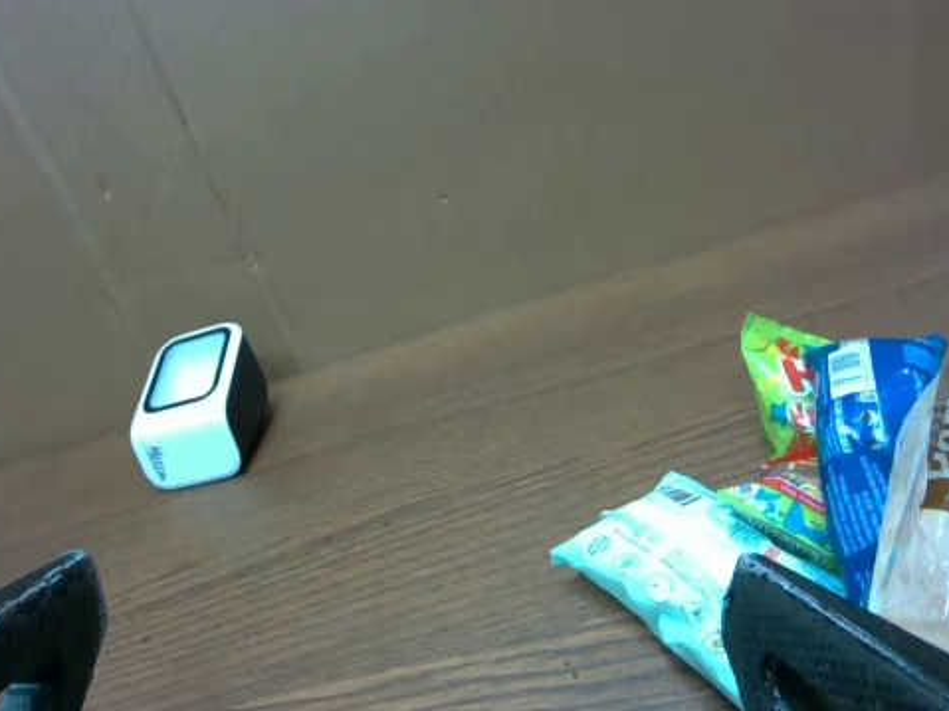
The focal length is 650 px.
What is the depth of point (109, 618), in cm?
41.2
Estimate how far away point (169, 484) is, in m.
0.53
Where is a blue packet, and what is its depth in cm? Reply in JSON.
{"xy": [876, 371], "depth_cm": 27.8}
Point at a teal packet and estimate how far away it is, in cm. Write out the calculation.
Position in the image: (660, 551)
Endpoints: (652, 629), (738, 518)
Span in the image = sqrt((738 - 652)**2 + (629 - 518)**2) = 140 px
Real span ~ 6.0 cm
Distance from the camera = focal length * real span / span in the image = 650 * 6.0 / 140 = 27.9 cm
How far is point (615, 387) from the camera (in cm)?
44.5
